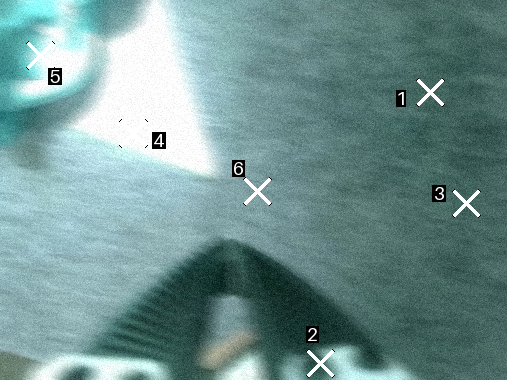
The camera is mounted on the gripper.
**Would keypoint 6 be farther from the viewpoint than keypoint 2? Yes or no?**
Yes.

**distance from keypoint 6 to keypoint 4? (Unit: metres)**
0.081 m.

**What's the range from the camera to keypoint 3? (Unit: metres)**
0.216 m.

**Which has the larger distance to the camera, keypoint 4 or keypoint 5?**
Keypoint 4.

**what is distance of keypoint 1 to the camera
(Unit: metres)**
0.201 m.

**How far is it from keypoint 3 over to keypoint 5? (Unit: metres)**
0.250 m.

